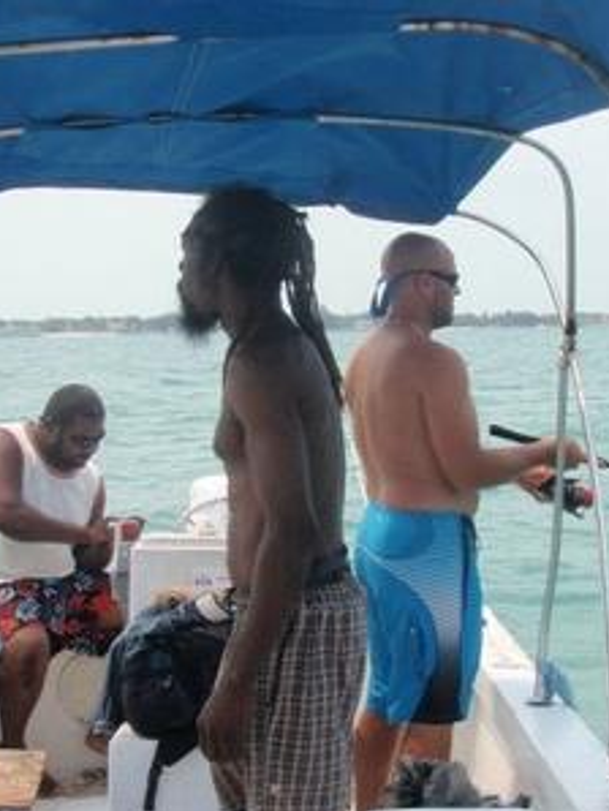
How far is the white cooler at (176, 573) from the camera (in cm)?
452.0
